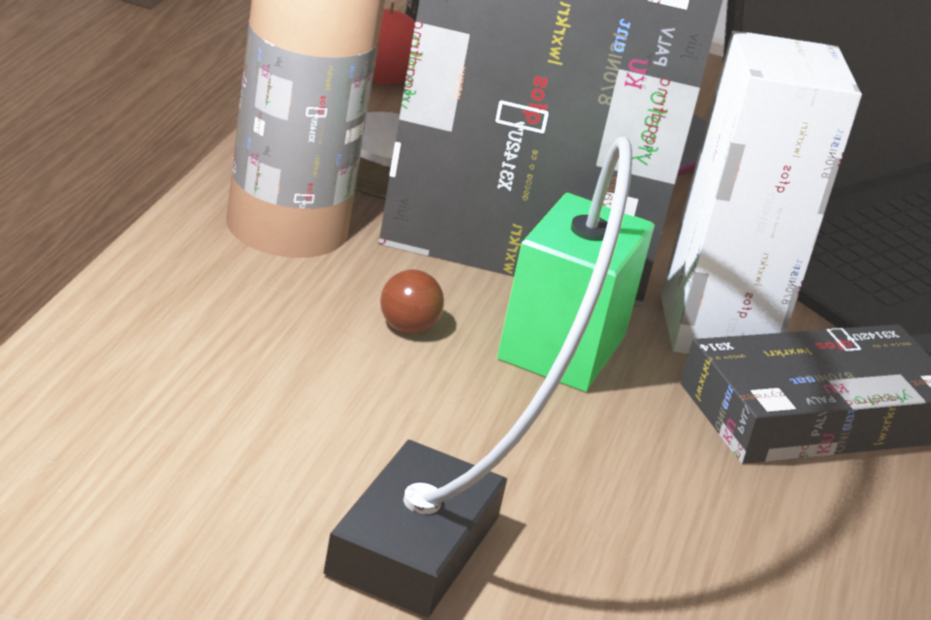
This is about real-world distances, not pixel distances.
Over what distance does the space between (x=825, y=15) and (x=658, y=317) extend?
11.42 inches

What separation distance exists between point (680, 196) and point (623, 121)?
241 millimetres

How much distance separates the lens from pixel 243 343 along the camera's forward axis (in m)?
1.170

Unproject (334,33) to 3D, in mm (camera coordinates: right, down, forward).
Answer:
(-86, -181, 1182)

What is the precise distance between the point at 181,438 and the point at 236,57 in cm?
238.6

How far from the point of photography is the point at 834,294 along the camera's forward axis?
133.5 cm

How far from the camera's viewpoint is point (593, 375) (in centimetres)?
118.9

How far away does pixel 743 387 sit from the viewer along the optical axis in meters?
1.157

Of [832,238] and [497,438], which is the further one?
[832,238]

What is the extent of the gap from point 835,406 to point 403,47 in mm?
526

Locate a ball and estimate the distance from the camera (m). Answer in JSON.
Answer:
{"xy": [412, 301], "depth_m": 1.186}

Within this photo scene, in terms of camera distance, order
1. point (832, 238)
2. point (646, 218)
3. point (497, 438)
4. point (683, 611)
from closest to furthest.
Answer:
point (683, 611) < point (497, 438) < point (646, 218) < point (832, 238)

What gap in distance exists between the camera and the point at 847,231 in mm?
1423

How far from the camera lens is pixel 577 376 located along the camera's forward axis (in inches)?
46.64

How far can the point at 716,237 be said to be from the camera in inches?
47.32

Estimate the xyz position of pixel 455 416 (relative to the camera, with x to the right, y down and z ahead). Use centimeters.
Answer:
(-0.6, 6.7, 114.2)

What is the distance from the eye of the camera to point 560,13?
3.915 ft

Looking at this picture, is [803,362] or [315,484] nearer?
[315,484]
